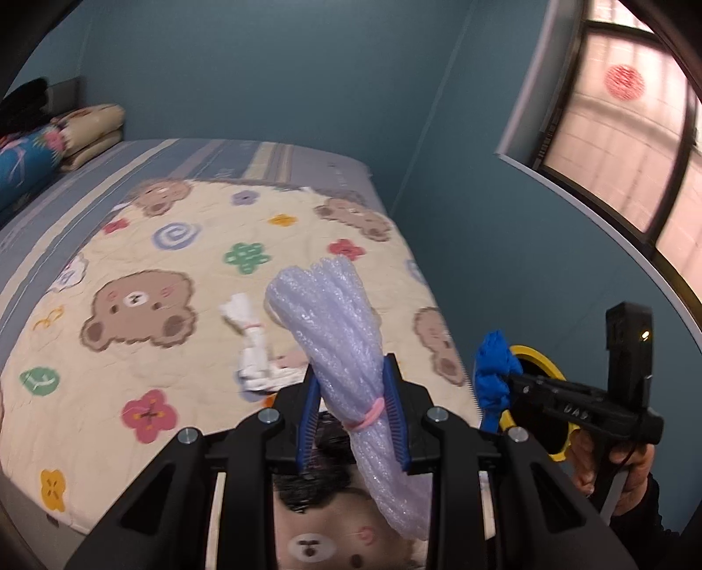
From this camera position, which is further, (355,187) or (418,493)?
(355,187)

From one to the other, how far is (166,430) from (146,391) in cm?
6.9

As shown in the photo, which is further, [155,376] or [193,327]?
[193,327]

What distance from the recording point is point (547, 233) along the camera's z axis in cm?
64.0

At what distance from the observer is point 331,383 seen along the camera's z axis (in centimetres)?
10.0

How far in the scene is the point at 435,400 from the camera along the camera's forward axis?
0.381m

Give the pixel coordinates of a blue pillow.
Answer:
[26,162]

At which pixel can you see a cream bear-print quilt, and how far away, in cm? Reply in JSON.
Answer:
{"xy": [176, 307], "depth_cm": 38.8}

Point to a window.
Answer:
(614, 132)

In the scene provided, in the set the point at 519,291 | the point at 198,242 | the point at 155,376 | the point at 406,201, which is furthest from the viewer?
the point at 406,201

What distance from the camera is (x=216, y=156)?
41.84 inches

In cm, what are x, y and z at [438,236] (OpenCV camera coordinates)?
(43.4, -30.1, 125.8)

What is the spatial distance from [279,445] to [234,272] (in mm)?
468

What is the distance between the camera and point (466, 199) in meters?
1.065

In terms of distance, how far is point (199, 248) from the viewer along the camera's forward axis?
19.59 inches

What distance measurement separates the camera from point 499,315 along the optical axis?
0.817 m

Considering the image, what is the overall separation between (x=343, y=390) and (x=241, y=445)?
0.047m

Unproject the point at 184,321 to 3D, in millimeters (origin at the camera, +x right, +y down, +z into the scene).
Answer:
(-269, 38, 375)

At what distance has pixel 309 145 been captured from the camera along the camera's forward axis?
1498 millimetres

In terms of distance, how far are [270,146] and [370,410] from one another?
5.319 feet
